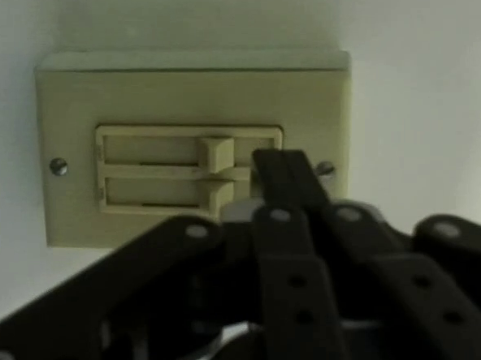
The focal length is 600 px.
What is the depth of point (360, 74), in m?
0.242
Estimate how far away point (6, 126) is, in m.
0.265
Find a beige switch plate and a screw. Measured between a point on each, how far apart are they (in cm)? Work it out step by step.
Beige switch plate: at (197, 94), depth ≈ 20.9 cm
Screw: at (59, 165), depth ≈ 22.0 cm
Difference in the image plane ≈ 5.7 cm
Depth difference = 22.0 - 20.9 = 1.1 cm
Total distance = √(difference in the image plane² + depth difference²) = √(5.7² + 1.1²) = 5.8 cm
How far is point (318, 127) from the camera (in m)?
0.206
